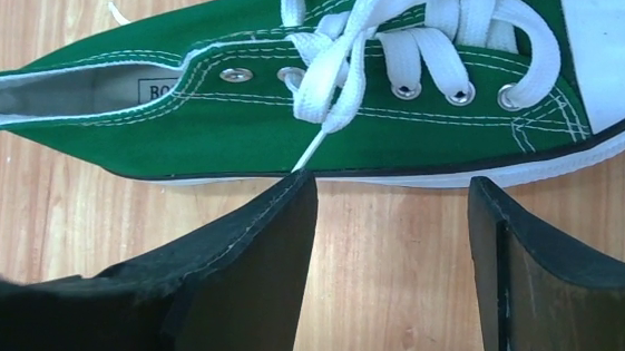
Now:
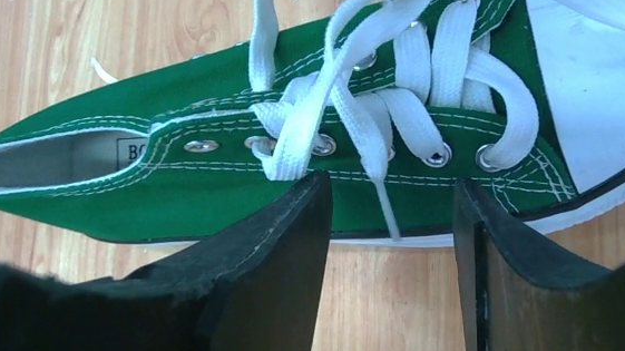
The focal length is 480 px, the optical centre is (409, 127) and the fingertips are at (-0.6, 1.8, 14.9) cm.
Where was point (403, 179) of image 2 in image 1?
[426, 117]
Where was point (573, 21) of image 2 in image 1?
out of view
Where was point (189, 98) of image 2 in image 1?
[221, 32]
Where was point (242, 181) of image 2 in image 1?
[269, 115]
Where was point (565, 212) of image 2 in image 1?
[579, 152]
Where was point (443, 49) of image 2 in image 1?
out of view
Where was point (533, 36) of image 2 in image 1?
out of view
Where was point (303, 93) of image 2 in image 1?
[336, 28]
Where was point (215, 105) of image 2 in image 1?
[252, 34]
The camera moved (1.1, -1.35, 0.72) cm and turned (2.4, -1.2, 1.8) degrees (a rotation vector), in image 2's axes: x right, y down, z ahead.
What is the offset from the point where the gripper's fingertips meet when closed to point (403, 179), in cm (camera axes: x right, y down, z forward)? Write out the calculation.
Match in image 1: (426, 117)
Lens distortion: small
Without the rotation = (426, 117) rotated by (-2.4, 1.2, -1.8) degrees = (436, 136)
Shift in y = 136 - 179 = -43 px
Pixels from centre = 136 - 127 = 9 px
Depth = (focal length · move down - pixels from centre · move ahead) / shift = (480 · (-1.35) - 9 · 0.72) / (-43) = (-648 - 6.48) / (-43) = -654.48 / (-43) = 15.2 cm
Right of the camera = (x - centre x) · depth / focal length = (403 - 409) · 15.2 / 480 = -0.2 cm
Down from the camera = (y - centre y) · depth / focal length = (179 - 127) · 15.2 / 480 = 1.6 cm
Offset = (right, down, depth) - fingertips = (-0.2, 1.6, 15.2) - (-0.6, 1.8, 14.9) = (0.4, -0.2, 0.3) cm
Would the fingertips close on that exact spot? yes
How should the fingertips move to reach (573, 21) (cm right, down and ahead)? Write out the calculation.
Match in image 1: out of view, so can't triangulate
Estimated depth ≈ 13.8 cm
Right of the camera = (x - centre x) · depth / focal length = (573 - 409) · 13.8 / 480 = 4.7 cm
Down from the camera = (y - centre y) · depth / focal length = (21 - 127) · 13.8 / 480 = -3.0 cm
Offset = (right, down, depth) - fingertips = (4.7, -3.0, 13.8) - (-0.6, 1.8, 14.9) = (5.3, -4.8, -1.1) cm
Would the fingertips close on that exact spot? no
